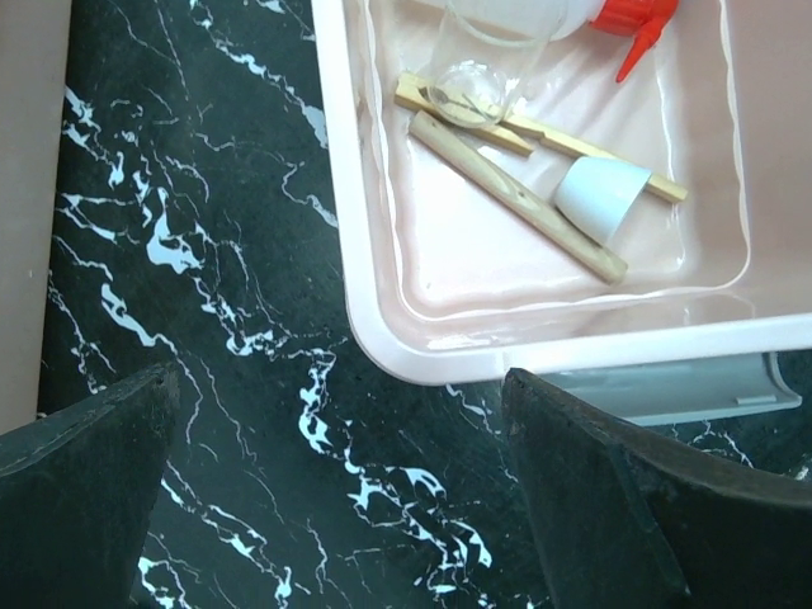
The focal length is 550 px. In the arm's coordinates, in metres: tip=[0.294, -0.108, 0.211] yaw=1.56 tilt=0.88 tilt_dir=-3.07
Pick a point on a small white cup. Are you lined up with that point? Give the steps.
Small white cup: pixel (596, 196)
Going straight down, the gripper lands at: (373, 337)
Offset right in the image ~ 0.121 m
Offset up in the image ~ 0.079 m
Image right, in the arm's axes = (cos(yaw), sin(yaw)) = (cos(1.56), sin(1.56)) = (0.011, 1.000)
Image up, in the arm's axes = (-sin(yaw), cos(yaw)) = (-1.000, 0.011)
Move = offset right * image right + offset up * image up = 0.121 * (0.011, 1.000) + 0.079 * (-1.000, 0.011) = (-0.078, 0.122) m
Target = tip + move = (0.294, -0.108) + (-0.078, 0.122) = (0.216, 0.014) m
Length of the move = sqrt((-0.078)**2 + 0.122**2) = 0.145 m
Lined up (within 0.02 m)? 0.145 >= 0.02, so no
